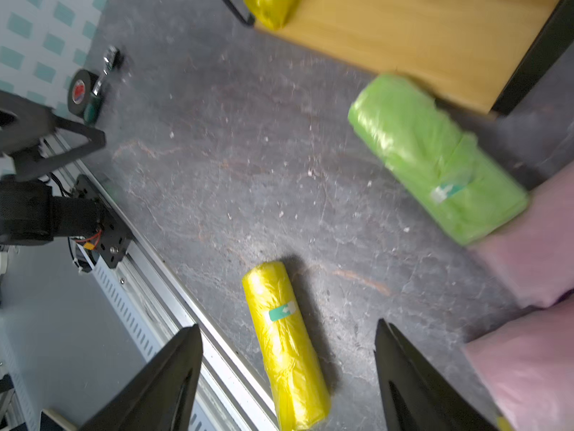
Question: Which side of the image is free of the lime green plastic roll at (467, 193), left or right?
Answer: Left.

Question: If the lime green plastic roll at (467, 193) and the yellow roll at (291, 361) were packed into a tray keeping their left-to-right order from the photo, which end would the yellow roll at (291, 361) go in, left or right?
Answer: Left.

Question: If you crop this photo a little at a time from the bottom edge, which of the yellow roll at (291, 361) or the pink roll at (520, 249) gets cut off first?
Answer: The yellow roll.

Question: If a cursor moved straight across the picture from left to right, would it pass the pink roll at (520, 249) before the yellow roll at (291, 361)?
Answer: No.

Question: Which way, right or left, should the pink roll at (520, 249) be pushed, as seen from the camera, to bring it to the middle of the picture?
Answer: Left.

